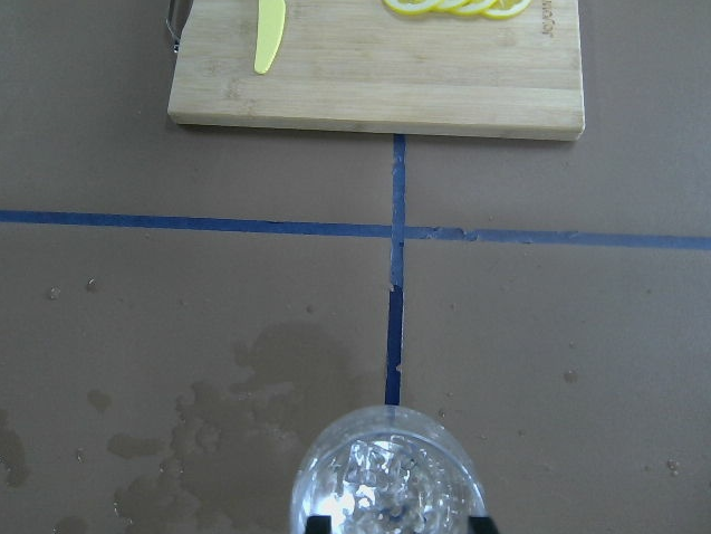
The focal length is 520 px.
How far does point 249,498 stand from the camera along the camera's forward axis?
13.82 inches

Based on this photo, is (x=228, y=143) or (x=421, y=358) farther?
(x=228, y=143)

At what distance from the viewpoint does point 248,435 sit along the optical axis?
36.2 centimetres

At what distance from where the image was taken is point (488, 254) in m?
0.39

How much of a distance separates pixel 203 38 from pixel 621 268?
0.38 metres

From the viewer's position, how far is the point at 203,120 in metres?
0.41

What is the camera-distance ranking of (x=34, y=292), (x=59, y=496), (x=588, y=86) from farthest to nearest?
1. (x=588, y=86)
2. (x=34, y=292)
3. (x=59, y=496)

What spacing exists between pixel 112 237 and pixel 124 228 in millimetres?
11

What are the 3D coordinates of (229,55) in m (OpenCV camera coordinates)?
(-0.103, -0.174, 0.423)

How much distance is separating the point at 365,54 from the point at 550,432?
12.61 inches

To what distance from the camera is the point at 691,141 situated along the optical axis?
407 mm

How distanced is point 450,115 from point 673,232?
0.19 meters

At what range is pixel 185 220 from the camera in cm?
40.5

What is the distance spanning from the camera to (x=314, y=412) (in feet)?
1.19

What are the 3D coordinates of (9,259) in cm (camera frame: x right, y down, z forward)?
(-27.0, -0.6, 40.1)

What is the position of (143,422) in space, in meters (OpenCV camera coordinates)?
(-0.150, 0.110, 0.366)

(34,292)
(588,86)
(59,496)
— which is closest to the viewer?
(59,496)

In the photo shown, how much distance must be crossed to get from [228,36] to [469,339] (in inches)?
12.30

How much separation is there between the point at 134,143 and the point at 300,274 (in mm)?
179

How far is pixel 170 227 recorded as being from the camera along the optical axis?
0.40m

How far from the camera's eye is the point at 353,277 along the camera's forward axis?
1.274 feet

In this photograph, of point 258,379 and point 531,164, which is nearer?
point 258,379

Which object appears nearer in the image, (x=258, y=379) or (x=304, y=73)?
(x=258, y=379)
